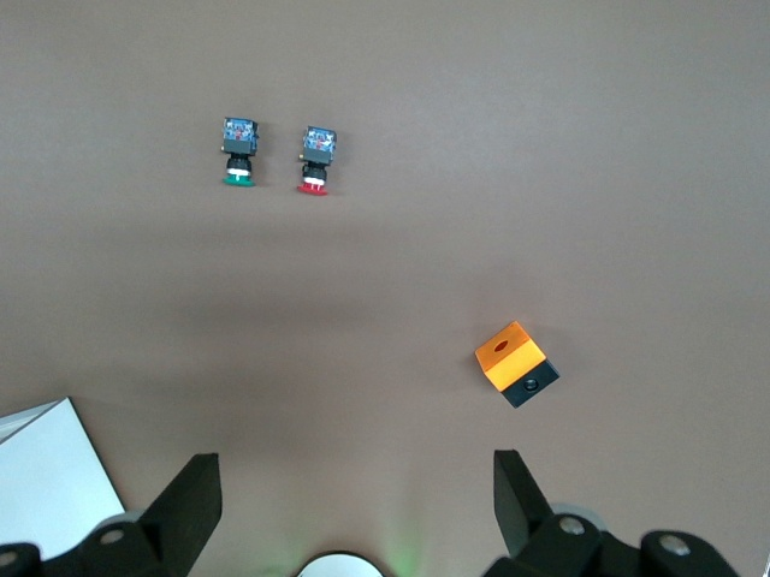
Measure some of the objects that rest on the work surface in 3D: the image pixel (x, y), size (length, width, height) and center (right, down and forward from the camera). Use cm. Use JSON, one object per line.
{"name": "orange and black block", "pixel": [511, 360], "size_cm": [7.4, 7.1, 7.7], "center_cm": [16.9, 9.4, 61.1]}

